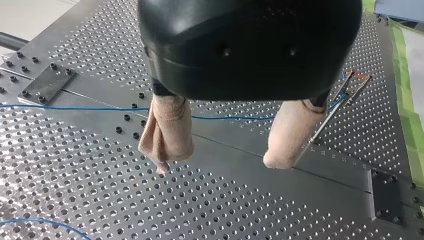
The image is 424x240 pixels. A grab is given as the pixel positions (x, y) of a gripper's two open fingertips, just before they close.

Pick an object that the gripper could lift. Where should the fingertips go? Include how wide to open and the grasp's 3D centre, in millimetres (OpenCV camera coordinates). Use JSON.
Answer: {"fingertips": [[335, 80], [365, 98]], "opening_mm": 52, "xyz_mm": [213, -63, 480]}

